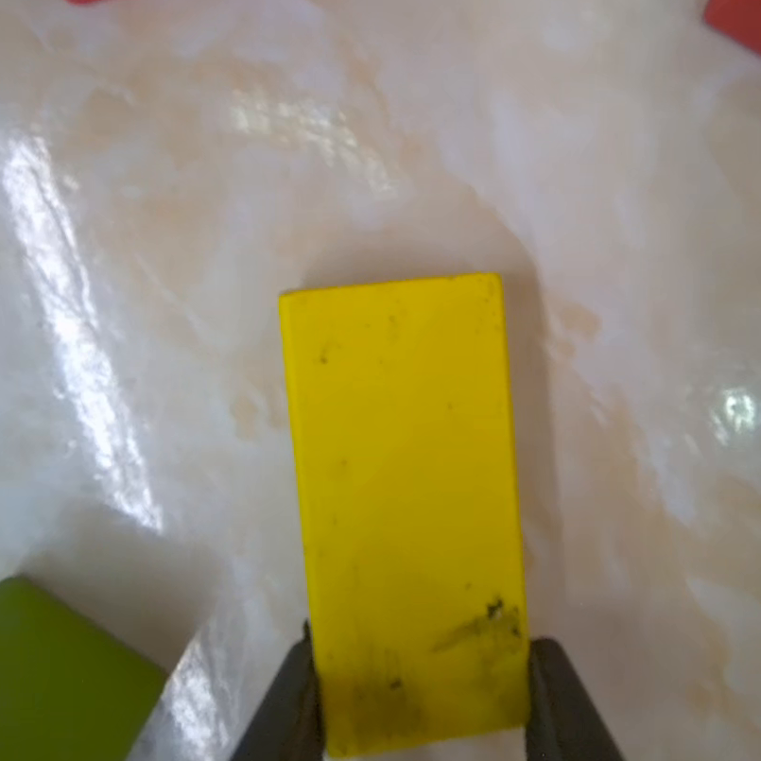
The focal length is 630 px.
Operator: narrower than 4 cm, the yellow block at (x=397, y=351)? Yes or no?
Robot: Yes.
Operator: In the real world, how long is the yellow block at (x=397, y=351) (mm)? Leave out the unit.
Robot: 58
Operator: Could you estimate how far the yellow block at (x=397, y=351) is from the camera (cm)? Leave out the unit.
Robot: 8.3
